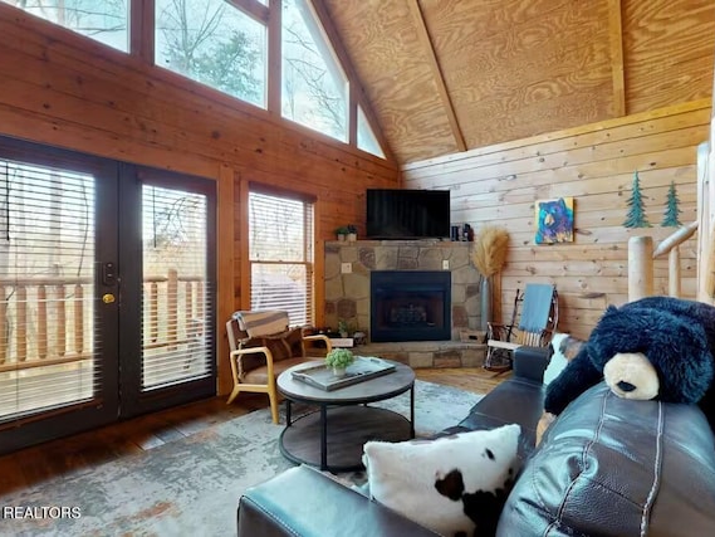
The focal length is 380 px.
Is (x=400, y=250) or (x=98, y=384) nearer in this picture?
(x=98, y=384)

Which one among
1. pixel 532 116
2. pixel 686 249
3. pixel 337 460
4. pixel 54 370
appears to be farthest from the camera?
pixel 532 116

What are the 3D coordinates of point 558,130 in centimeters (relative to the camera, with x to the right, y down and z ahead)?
(220, -151, 410)

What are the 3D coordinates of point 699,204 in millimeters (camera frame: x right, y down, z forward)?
(2245, -421, 2441)

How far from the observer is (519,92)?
405 centimetres

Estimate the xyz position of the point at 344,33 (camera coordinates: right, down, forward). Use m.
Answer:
(-0.14, -2.78, 4.50)

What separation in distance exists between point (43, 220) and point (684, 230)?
162 inches

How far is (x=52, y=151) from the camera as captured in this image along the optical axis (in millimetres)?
2615

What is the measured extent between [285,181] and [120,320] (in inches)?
79.1

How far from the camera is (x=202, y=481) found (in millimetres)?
2095

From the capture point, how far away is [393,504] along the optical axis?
829 mm

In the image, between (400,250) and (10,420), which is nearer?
(10,420)

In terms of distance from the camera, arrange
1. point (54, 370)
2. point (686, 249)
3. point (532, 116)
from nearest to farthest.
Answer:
point (54, 370)
point (686, 249)
point (532, 116)

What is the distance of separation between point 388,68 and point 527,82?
5.22 feet

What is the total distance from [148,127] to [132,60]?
501 millimetres

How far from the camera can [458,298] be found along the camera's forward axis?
4657 mm

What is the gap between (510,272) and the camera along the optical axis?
449 cm

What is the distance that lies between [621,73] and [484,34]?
1.33 meters

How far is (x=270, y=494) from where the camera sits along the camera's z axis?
911 millimetres

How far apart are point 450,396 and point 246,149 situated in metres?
3.00

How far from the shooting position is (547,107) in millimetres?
4027

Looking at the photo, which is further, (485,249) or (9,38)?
(485,249)

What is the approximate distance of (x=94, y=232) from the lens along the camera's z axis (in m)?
2.79
